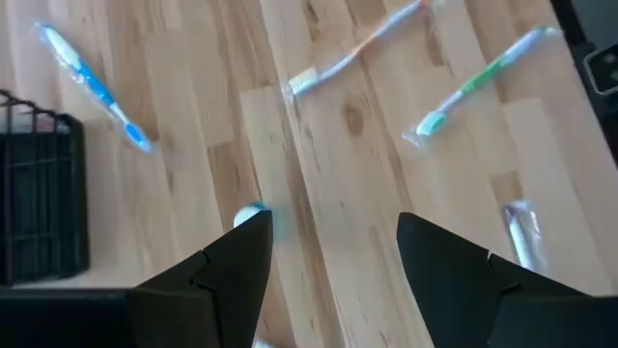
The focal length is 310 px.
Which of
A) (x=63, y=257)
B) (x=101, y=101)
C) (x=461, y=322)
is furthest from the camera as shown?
(x=101, y=101)

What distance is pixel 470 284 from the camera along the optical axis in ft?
0.219

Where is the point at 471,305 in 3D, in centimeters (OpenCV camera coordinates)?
(3.5, 2.8, 6.7)

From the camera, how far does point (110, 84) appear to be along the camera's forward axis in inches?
12.76

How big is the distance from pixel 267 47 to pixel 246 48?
23 mm

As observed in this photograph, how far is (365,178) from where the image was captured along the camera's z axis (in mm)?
313

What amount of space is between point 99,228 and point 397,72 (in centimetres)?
33.9

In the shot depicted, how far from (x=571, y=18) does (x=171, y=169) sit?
0.459 m

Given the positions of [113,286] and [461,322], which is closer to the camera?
[461,322]

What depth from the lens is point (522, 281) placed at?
0.200ft

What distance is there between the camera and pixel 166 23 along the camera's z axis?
13.20 inches

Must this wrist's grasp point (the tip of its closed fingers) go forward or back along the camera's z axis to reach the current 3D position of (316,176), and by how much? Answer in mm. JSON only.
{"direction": "forward", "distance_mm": 203}

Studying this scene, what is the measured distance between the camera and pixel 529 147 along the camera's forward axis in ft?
1.046

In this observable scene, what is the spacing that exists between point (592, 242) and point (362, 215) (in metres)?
0.228

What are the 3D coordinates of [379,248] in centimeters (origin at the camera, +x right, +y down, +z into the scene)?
(6.6, 7.0, 30.3)

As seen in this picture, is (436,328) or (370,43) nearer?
(436,328)

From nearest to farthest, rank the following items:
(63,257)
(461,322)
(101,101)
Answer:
(461,322) < (63,257) < (101,101)

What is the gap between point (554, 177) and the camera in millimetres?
314

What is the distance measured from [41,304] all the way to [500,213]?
351mm

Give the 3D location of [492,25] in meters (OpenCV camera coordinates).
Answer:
(0.199, -0.166, 0.339)

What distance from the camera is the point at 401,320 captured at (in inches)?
11.51

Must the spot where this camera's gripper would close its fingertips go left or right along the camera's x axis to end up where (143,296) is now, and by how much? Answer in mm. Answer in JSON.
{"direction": "left", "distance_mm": 30}

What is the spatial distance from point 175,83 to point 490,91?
331 millimetres

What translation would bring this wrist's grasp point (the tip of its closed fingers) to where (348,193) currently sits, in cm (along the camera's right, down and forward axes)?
(2.6, -0.2, 20.1)

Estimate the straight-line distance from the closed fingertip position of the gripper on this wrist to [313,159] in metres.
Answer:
0.209

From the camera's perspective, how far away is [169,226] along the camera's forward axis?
304 mm

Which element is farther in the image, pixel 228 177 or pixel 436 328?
pixel 228 177
